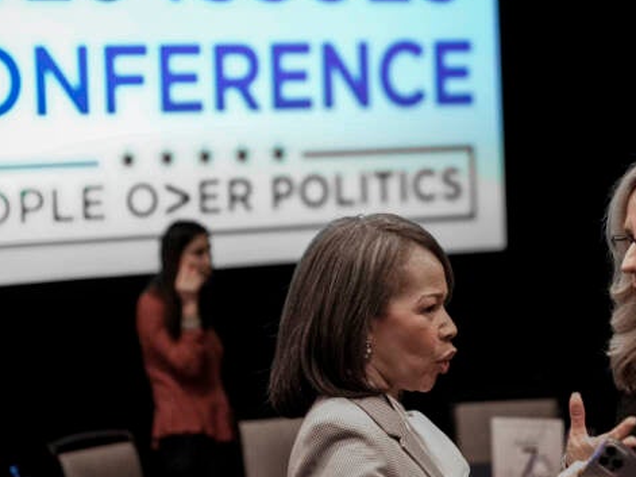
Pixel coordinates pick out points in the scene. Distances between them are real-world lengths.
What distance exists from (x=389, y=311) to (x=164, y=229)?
5139mm

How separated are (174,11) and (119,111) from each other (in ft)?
1.78

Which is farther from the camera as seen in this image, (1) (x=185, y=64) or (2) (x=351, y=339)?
(1) (x=185, y=64)

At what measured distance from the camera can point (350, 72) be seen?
752 centimetres

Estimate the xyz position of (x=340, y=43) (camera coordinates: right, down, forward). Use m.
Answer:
(0.11, -0.95, 7.50)

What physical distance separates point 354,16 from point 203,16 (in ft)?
2.52

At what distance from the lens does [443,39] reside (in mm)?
7704

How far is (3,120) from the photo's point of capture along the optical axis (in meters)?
6.98

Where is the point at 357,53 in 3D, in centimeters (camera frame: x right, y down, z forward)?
(19, -91, 753)

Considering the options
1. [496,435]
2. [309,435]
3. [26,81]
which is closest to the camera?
[309,435]

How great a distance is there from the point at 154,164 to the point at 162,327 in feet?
3.31

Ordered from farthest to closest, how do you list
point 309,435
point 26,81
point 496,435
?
point 26,81 → point 496,435 → point 309,435

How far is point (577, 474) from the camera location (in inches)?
88.6

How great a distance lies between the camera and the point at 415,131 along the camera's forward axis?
25.2ft

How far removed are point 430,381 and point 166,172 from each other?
5043 millimetres

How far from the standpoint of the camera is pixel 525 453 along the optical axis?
491cm

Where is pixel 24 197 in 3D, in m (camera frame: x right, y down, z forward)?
(-1.33, -0.18, 6.99)

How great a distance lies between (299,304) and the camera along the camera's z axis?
226 centimetres

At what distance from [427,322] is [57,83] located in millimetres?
5049

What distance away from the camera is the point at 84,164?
23.3 ft

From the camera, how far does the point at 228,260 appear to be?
739 centimetres

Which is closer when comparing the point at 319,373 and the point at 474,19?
the point at 319,373

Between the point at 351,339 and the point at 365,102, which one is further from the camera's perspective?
the point at 365,102
